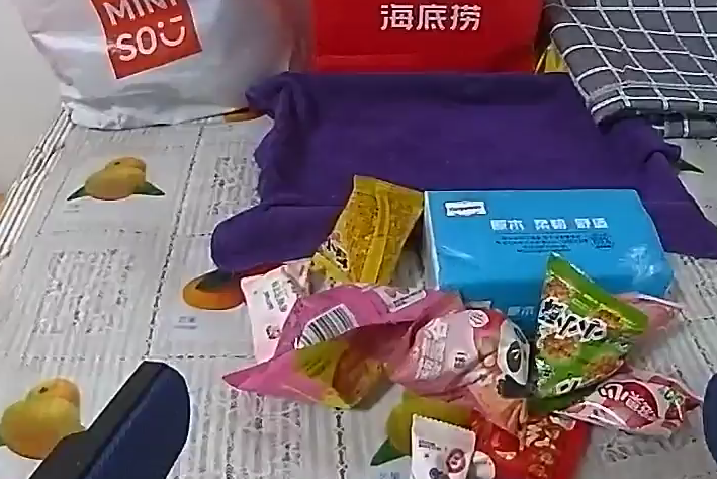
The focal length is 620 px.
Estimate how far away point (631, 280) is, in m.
0.376
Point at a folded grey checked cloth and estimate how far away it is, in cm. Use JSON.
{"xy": [691, 46], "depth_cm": 65.6}
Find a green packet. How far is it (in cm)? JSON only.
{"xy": [585, 334], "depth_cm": 32.8}
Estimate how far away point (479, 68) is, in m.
0.620
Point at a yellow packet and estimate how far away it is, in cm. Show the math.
Location: (362, 233)
Endpoints: (337, 220), (403, 253)
Span in the image = sqrt((403 - 337)^2 + (253 - 220)^2) = 74 px
Actual span ≈ 4.7 cm
Distance from the camera = focal length * actual span / span in the image = 620 * 4.7 / 74 = 39.4 cm
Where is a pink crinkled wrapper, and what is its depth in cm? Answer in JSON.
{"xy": [347, 349], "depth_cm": 31.7}
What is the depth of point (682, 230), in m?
0.463
